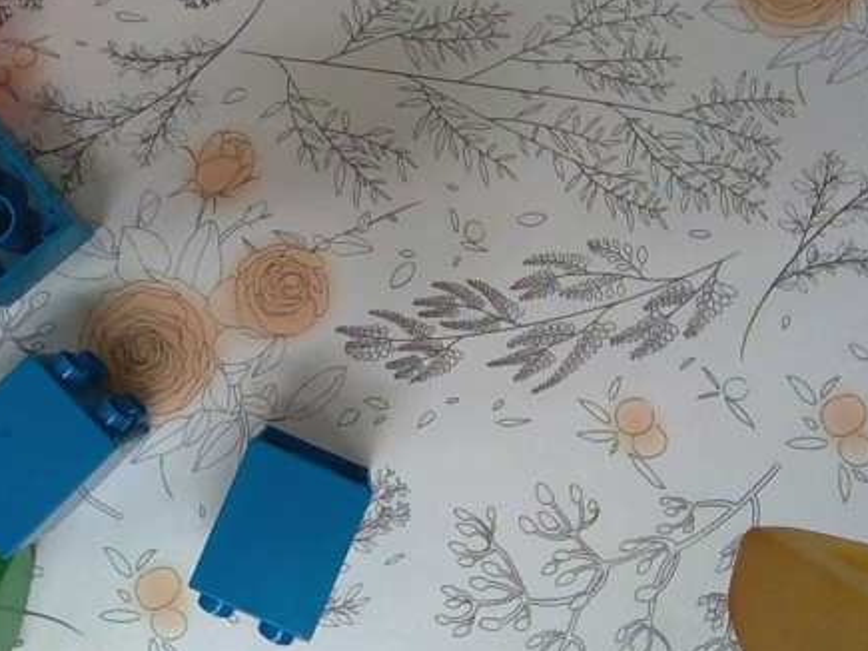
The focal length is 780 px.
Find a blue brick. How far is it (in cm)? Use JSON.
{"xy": [282, 536], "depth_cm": 18.3}
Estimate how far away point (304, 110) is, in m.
0.224
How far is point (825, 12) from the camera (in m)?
0.224
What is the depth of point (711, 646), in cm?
20.9
